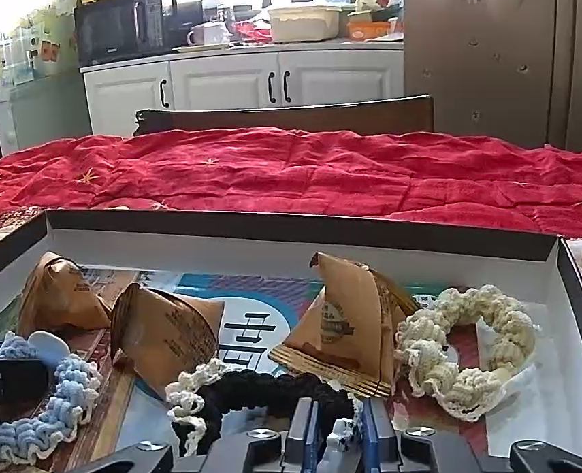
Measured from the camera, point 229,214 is 0.284 metres away.
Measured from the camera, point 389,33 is 1.684 metres away.
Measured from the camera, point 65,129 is 2.121 metres away.
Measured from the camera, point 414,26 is 1.222 metres away.
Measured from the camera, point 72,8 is 2.028 metres away.
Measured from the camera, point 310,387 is 0.144 metres away.
